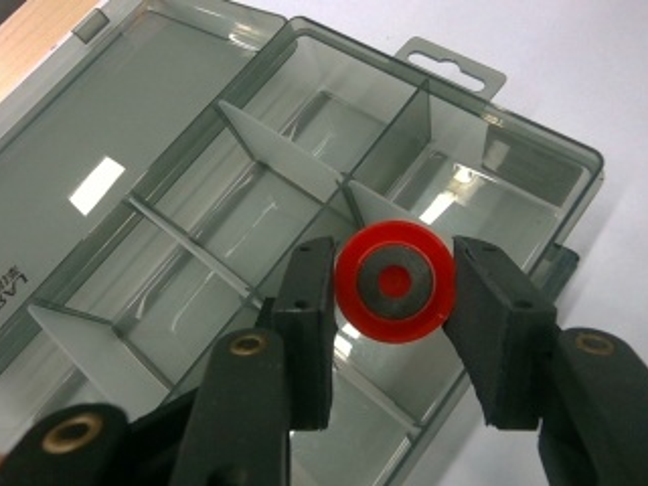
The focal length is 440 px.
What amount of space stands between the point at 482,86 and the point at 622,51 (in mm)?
62

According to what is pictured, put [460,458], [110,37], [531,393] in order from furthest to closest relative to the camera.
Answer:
[110,37], [460,458], [531,393]

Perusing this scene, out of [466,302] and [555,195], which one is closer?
[466,302]

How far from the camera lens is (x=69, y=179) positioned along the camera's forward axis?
0.759 ft

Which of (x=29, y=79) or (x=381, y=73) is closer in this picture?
(x=381, y=73)

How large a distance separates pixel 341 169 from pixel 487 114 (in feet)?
0.226

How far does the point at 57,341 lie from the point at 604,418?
15.2 cm

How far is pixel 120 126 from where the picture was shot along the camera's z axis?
23.7cm

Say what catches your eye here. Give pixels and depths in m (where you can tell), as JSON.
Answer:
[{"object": "red ring", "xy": [395, 280]}, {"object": "open box", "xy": [495, 152], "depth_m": 0.157}]

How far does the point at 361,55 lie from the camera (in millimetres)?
165

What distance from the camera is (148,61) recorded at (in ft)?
0.822

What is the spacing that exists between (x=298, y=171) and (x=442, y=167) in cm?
6.0

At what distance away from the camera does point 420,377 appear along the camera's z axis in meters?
0.154

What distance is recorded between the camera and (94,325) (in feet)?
0.587

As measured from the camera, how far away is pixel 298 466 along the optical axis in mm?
153

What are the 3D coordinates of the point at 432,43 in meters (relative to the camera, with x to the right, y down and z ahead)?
(0.053, -0.097, 0.209)

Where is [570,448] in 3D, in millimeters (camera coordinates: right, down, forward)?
(36, 30, 60)

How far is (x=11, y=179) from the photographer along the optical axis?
0.241 m
